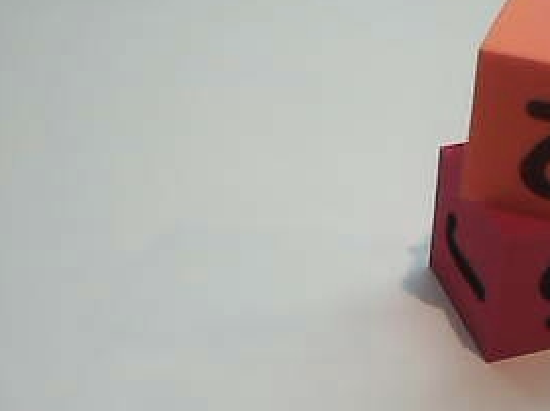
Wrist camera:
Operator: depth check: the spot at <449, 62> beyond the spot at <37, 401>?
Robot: yes
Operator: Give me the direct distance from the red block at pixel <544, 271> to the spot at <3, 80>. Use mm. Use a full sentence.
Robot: The direct distance between the red block at pixel <544, 271> and the spot at <3, 80> works out to 274 mm.
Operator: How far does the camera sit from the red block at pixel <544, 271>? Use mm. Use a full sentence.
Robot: The red block at pixel <544, 271> sits 270 mm from the camera.
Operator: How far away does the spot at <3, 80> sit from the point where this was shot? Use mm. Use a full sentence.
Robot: The distance between the lens and the spot at <3, 80> is 438 mm.
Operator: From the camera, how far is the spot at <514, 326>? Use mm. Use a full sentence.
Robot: Judging by eye, the spot at <514, 326> is 281 mm from the camera.
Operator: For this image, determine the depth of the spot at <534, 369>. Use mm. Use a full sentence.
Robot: In camera coordinates, the spot at <534, 369> has a depth of 284 mm.
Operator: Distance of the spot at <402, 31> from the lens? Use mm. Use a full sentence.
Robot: Along the camera's viewing axis, the spot at <402, 31> is 473 mm out.
